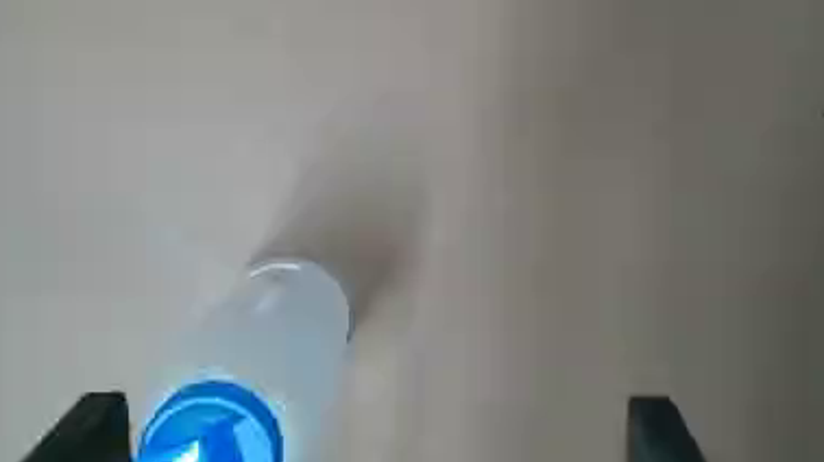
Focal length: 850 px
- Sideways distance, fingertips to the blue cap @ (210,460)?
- Left: 8.9 centimeters.
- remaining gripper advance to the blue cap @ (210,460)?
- 19.3 centimeters.
